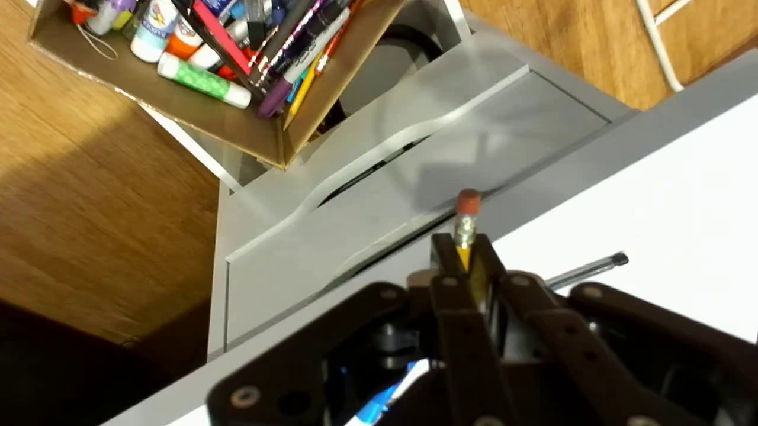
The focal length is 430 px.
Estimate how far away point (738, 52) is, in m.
1.138
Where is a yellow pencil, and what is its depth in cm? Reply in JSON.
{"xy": [306, 83], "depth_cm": 40.6}
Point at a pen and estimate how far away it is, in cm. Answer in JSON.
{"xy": [335, 40], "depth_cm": 38.9}
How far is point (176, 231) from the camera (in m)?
1.058
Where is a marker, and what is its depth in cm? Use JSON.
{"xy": [275, 99], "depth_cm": 41.7}
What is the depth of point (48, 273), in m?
1.043
